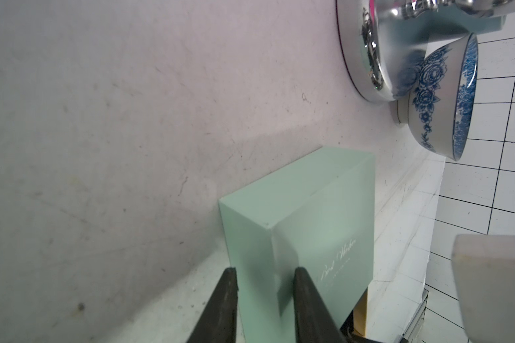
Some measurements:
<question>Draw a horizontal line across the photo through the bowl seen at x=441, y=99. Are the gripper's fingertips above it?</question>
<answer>no</answer>
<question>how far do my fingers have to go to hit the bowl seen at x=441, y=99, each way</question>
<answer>17.0 centimeters right / 3.5 centimeters up / 13.6 centimeters forward</answer>
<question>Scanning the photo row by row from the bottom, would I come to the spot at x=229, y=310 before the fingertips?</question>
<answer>yes</answer>
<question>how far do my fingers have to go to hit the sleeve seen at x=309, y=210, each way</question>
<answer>2.4 centimeters right / 2.4 centimeters up / 1.1 centimeters forward</answer>
